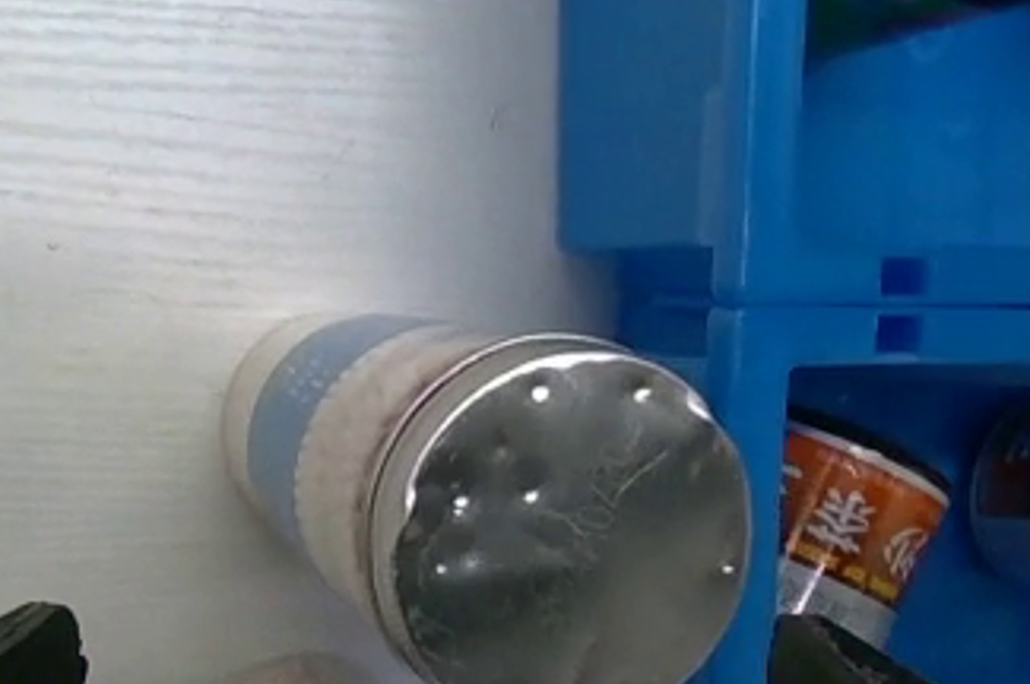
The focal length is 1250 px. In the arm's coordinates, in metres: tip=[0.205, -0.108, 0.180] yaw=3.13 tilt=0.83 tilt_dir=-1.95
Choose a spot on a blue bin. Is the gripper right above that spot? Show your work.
Blue bin: at (974, 169)
Going straight down, the gripper lands at: (346, 590)
Gap right in the image: about 0.224 m
Gap up in the image: about 0.086 m
Image right, in the arm's axes = (cos(yaw), sin(yaw)) = (cos(3.13), sin(3.13)) = (-1.000, 0.012)
Image up, in the arm's axes = (-sin(yaw), cos(yaw)) = (-0.012, -1.000)
Move = gap right * image right + gap up * image up = 0.224 * (-1.000, 0.012) + 0.086 * (-0.012, -1.000) = (-0.225, -0.083) m
New position = tip + move = (0.205, -0.108) + (-0.225, -0.083) = (-0.020, -0.191) m
Distance to move = sqrt((-0.225)^2 + (-0.083)^2) = 0.240 m
Lined up (within 0.02 m)? 0.240 >= 0.02, so no
